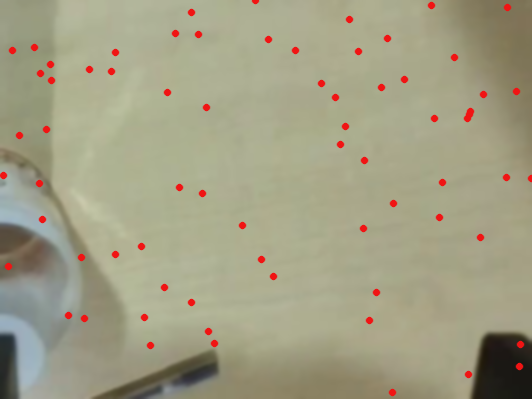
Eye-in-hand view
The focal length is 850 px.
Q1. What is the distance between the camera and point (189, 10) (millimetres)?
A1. 461

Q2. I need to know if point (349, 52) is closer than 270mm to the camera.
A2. no

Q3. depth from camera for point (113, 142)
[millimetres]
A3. 463

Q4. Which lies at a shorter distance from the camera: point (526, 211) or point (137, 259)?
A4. point (137, 259)

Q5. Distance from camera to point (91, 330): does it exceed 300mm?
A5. yes

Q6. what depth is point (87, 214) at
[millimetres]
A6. 467

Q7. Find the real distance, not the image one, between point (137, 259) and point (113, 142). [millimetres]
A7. 69

